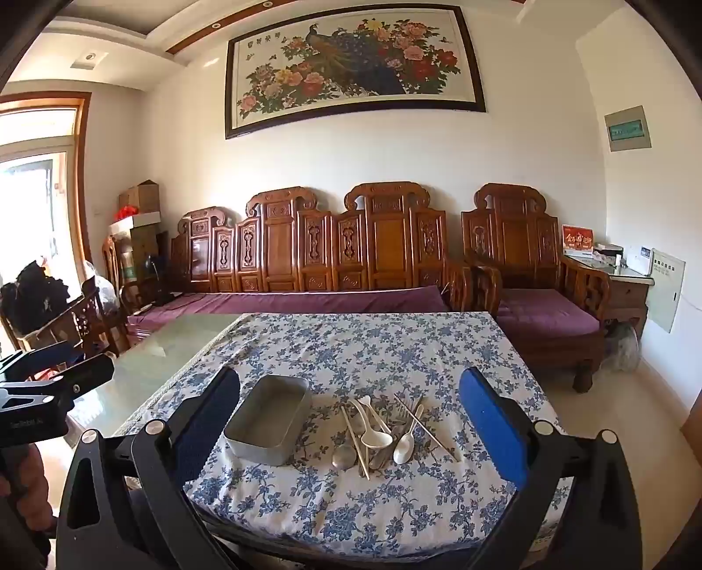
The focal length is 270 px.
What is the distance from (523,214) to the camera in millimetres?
1390

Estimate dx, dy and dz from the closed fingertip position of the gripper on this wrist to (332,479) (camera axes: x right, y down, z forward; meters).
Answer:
(-0.028, 0.265, 0.241)

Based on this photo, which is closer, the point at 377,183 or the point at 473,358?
the point at 473,358

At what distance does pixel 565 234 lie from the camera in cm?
133.3

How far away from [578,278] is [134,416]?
2.005 meters

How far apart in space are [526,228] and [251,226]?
1.829m

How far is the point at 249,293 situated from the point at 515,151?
202.0 centimetres

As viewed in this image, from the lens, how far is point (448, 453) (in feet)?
1.301

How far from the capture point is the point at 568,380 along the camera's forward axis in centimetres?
109.2

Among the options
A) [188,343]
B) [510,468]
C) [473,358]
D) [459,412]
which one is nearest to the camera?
[510,468]

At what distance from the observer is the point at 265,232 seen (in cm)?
173.2

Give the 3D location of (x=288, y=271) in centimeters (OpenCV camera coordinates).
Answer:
(-39.2, -15.9, 172.5)

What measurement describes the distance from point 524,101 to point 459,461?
204.2cm

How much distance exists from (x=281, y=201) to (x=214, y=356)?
4.011ft

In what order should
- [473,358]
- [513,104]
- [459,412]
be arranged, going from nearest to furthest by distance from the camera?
[459,412] → [473,358] → [513,104]

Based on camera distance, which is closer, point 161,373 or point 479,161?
point 161,373

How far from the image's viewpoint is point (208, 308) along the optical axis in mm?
1522

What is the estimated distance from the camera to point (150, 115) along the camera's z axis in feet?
5.271

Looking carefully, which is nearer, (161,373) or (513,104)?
(161,373)

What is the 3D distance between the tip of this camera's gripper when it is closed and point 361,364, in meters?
0.591

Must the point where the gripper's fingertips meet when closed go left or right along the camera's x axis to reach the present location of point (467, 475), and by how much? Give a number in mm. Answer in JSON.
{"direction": "right", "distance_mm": 193}

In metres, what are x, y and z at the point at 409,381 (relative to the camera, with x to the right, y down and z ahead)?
(0.144, 0.204, 0.616)

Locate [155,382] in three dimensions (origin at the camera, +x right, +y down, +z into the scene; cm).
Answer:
(-57.0, 25.6, 61.7)

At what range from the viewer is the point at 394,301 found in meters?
1.406

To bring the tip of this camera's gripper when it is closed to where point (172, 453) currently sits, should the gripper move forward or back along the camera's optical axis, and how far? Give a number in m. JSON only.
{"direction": "back", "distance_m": 0.071}

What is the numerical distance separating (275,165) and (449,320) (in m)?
1.498

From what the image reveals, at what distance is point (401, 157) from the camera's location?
4.910 feet
